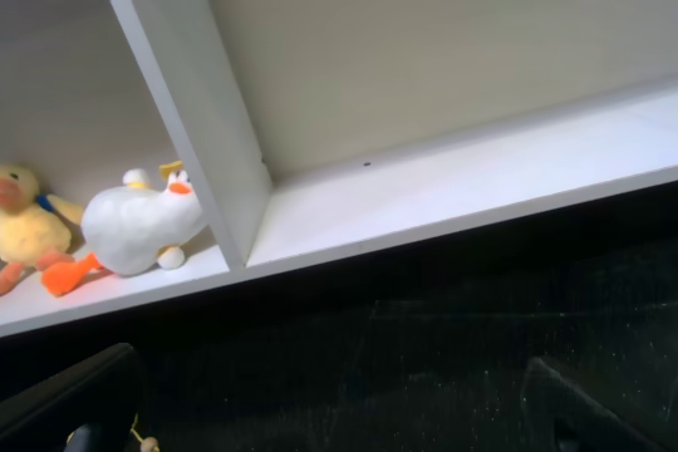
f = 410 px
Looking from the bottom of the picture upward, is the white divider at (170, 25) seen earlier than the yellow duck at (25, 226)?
No

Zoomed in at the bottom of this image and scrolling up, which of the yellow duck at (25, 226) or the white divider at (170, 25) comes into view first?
The yellow duck

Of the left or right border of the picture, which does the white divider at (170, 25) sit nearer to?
Left

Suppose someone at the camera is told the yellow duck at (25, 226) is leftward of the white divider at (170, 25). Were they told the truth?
Yes

